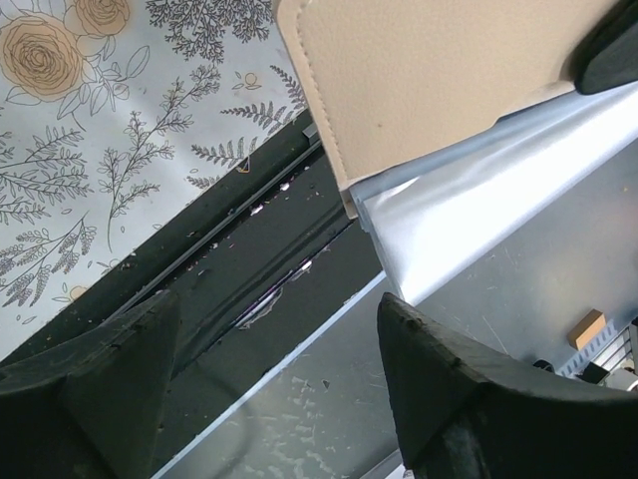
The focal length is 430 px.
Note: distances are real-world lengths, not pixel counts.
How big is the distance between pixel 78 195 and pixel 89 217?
0.01m

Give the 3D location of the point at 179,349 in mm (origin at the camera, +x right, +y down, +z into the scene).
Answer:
(-103, 81, 307)

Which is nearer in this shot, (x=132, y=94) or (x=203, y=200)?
(x=132, y=94)

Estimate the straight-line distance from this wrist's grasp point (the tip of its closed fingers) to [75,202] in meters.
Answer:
0.17

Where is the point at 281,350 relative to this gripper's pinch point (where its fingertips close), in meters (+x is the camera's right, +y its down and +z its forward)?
(-0.016, 0.071, 0.202)

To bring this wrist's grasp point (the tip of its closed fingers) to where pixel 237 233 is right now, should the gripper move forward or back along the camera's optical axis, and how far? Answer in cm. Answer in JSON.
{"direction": "forward", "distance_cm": 15.1}

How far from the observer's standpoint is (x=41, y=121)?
0.22 m

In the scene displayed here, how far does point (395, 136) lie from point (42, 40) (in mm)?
210

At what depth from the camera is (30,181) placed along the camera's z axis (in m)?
0.23

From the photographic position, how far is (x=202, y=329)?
311 millimetres

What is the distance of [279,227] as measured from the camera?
12.33 inches

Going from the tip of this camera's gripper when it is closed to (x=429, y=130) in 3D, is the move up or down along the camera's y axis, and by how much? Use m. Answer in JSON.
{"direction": "up", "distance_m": 0.045}

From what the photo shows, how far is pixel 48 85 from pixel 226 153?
0.349 feet

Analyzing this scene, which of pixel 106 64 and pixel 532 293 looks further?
pixel 532 293

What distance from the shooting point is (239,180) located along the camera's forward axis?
29.0 cm

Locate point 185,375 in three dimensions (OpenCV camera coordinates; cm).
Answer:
(-10.1, 10.3, 31.4)

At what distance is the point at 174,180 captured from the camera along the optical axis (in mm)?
266

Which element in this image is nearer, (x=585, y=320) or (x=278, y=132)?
(x=278, y=132)

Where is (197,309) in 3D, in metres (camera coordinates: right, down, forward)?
(-0.088, 0.051, 0.304)

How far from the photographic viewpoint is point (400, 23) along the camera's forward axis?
75 millimetres

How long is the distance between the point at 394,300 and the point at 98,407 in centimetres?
8.7

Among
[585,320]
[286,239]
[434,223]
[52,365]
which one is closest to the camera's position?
[52,365]

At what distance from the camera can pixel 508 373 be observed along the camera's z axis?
80mm

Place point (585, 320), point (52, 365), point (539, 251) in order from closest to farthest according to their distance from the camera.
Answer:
point (52, 365) → point (539, 251) → point (585, 320)

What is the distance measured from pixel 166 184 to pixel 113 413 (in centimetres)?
20.0

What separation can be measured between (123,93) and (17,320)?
0.505ft

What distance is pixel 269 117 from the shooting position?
0.925 ft
